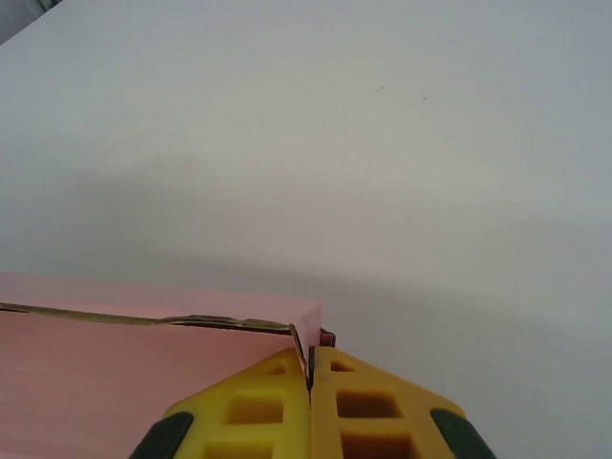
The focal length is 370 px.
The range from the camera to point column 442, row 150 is 27.8 centimeters.
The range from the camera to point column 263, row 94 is 35.2 centimeters.
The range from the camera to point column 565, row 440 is 16.3 centimeters.
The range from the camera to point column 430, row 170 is 26.8 centimeters.
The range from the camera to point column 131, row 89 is 39.0 centimeters.
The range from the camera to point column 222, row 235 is 25.7 centimeters.
